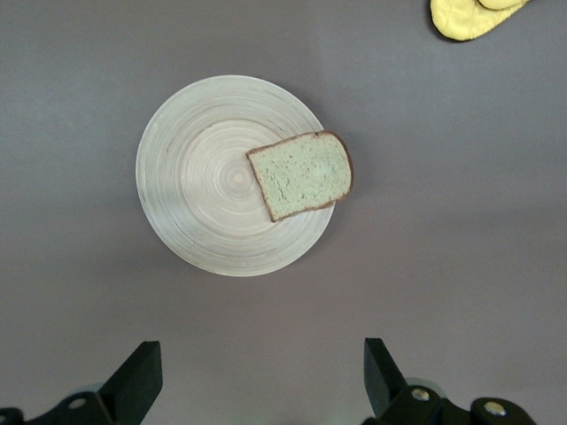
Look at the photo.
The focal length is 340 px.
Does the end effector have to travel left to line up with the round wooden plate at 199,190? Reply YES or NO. YES
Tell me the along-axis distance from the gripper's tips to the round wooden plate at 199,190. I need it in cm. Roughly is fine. roughly 39 cm
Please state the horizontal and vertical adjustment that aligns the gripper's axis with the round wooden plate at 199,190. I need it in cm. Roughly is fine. 13 cm to the left / 7 cm up
